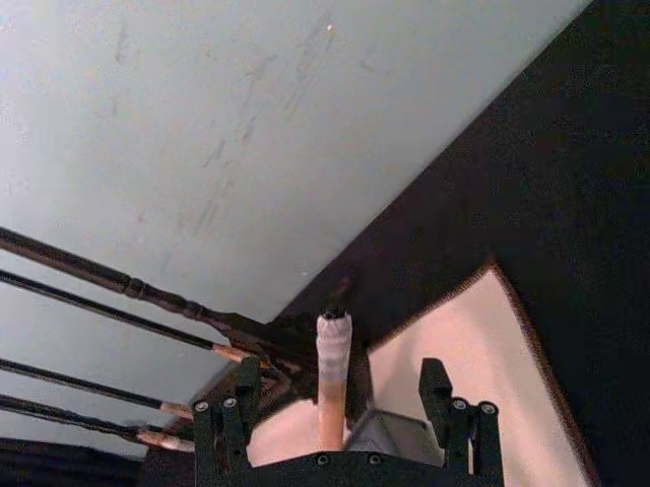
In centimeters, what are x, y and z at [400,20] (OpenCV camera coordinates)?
(6.1, -17.6, 31.3)

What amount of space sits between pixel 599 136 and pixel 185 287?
18.97 inches

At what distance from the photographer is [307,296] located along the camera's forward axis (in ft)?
1.720

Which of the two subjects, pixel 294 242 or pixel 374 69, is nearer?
pixel 374 69

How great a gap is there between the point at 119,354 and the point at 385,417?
0.566 m

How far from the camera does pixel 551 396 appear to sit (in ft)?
0.682

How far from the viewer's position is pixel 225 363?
68.4cm

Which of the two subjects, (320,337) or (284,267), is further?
(284,267)

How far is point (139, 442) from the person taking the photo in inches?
16.72

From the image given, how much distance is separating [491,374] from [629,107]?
0.601ft

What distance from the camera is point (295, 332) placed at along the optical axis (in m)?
0.320

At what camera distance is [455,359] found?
0.273 metres

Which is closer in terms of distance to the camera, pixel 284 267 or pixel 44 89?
pixel 44 89

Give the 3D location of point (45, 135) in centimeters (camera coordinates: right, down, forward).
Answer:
(-26.3, -10.3, 37.5)

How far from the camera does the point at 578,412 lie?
19.7 centimetres

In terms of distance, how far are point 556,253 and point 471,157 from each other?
0.435 ft

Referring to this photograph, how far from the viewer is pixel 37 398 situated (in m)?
0.771

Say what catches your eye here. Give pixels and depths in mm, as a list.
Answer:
- handle (332, 366): 176 mm
